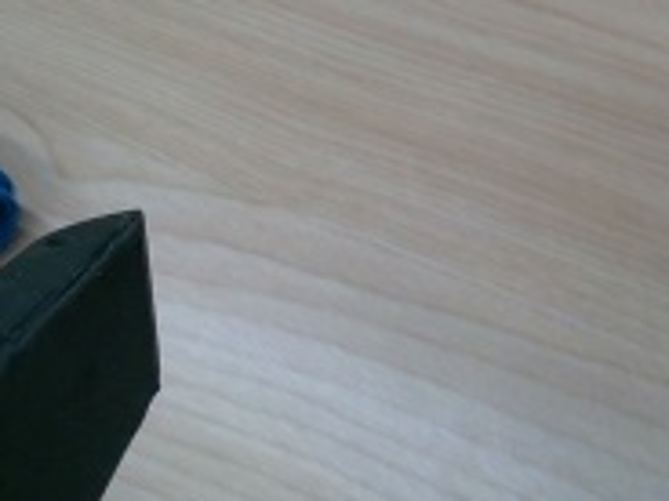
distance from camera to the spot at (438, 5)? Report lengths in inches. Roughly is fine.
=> 9
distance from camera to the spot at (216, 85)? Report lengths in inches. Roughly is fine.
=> 9
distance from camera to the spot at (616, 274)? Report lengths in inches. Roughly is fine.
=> 7
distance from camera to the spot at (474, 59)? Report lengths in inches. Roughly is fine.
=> 8
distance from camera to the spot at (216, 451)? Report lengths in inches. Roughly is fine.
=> 7
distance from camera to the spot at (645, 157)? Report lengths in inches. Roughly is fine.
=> 7
